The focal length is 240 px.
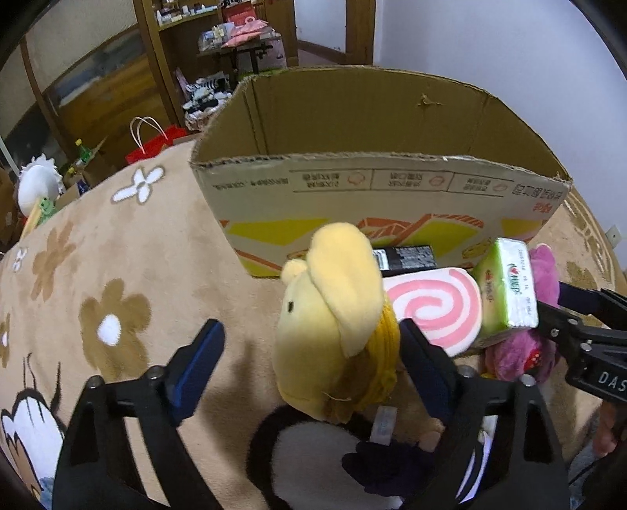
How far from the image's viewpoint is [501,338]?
107 millimetres

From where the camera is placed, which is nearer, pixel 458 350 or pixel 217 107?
pixel 458 350

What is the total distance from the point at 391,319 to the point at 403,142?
0.697ft

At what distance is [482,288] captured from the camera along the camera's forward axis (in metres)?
0.12

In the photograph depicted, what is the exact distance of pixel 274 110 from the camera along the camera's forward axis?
0.20 metres

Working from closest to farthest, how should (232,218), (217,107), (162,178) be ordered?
(232,218)
(162,178)
(217,107)

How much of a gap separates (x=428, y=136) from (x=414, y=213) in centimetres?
16.2

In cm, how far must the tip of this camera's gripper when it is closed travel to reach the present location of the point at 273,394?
6.2

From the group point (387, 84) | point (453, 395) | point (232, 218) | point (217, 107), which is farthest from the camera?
point (217, 107)

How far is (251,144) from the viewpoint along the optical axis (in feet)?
0.61

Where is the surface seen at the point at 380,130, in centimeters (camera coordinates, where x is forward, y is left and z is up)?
(21.7, -7.2, 12.9)

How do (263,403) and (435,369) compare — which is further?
(263,403)

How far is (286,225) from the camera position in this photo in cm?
12.8

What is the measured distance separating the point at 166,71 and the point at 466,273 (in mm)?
1280

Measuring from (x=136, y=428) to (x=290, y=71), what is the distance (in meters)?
0.32

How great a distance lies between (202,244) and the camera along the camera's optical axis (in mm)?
207

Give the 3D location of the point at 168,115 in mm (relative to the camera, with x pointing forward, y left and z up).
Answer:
(911, 714, 706)

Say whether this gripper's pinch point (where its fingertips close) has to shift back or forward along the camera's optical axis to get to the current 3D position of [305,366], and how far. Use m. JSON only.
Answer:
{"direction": "back", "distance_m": 0.034}

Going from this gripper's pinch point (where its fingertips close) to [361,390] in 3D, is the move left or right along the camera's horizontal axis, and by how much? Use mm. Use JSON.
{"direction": "right", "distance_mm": 22}

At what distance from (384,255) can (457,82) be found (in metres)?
0.20

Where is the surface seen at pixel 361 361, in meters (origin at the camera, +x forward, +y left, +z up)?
(0.090, -0.021, -0.042)

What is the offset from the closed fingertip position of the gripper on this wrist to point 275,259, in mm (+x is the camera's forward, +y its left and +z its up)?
(28, 23, 33)

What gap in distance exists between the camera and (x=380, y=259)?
139mm

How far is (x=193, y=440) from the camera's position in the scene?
12.0 centimetres

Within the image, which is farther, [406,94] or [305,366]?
[406,94]

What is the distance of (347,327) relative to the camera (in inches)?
3.35

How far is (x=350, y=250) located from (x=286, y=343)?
0.05 meters
